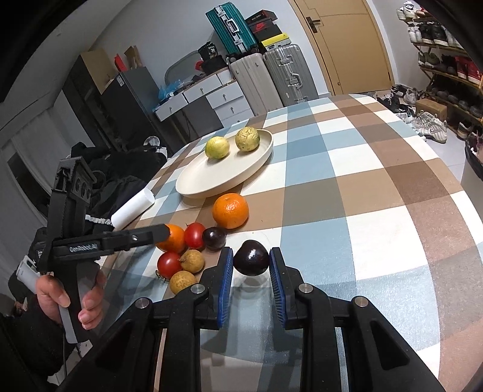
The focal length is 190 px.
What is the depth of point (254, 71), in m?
1.313
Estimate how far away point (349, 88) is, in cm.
162.7
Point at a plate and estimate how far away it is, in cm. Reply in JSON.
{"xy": [205, 177], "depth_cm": 34.6}
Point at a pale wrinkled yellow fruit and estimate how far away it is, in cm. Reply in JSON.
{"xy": [247, 139], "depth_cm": 31.5}
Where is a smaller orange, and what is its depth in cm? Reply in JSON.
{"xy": [230, 207], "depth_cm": 19.6}
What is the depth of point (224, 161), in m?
0.362
